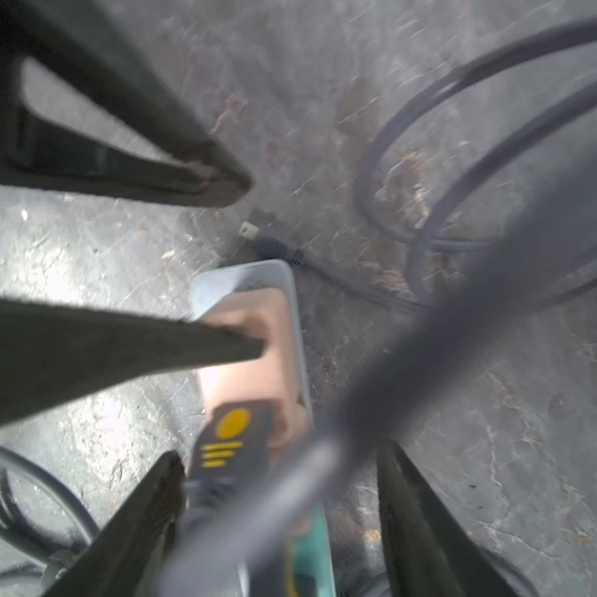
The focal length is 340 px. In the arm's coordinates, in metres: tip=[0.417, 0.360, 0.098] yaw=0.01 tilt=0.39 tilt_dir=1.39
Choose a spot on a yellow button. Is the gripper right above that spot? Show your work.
Yellow button: pixel (236, 420)
Going straight down, the gripper lands at: (264, 378)
Error right in the picture ≈ -0.011 m
Error up in the picture ≈ 0.017 m, ignoring height (the point only appears below the landing spot because of the viewpoint)
Picture right, in the arm's axes = (cos(yaw), sin(yaw)) = (cos(0.01), sin(0.01)) = (1.000, 0.010)
Picture up, in the arm's axes = (-sin(yaw), cos(yaw)) = (-0.010, 1.000)
Move = error right · picture right + error up · picture up = -0.011 · (1.000, 0.010) + 0.017 · (-0.010, 1.000) = (-0.011, 0.017) m
Goal = tip + move = (0.417, 0.360) + (-0.011, 0.017) = (0.406, 0.377) m
Length of the move = √((-0.011)² + 0.017²) = 0.02025 m
Lined up (within 0.02 m)? 0.02025 ≥ 0.02, so no
